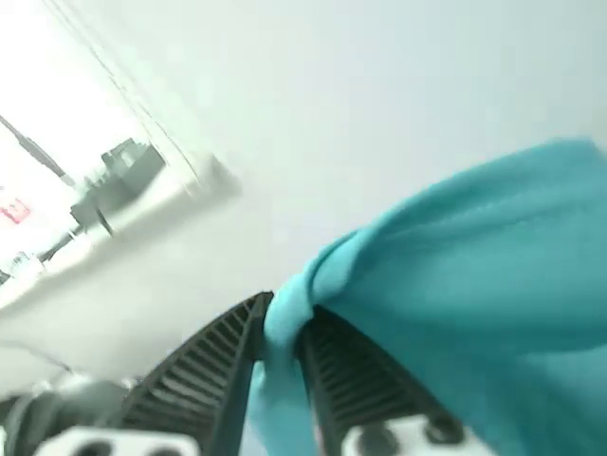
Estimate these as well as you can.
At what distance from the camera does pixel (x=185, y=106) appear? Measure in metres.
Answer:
0.484
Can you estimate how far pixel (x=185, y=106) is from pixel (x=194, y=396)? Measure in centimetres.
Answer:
44.5
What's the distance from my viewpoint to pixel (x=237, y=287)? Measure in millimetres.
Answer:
670
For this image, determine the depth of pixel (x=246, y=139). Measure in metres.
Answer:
0.495
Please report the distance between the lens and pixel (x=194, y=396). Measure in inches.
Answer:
3.5
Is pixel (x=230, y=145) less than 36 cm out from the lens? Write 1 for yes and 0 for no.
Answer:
0
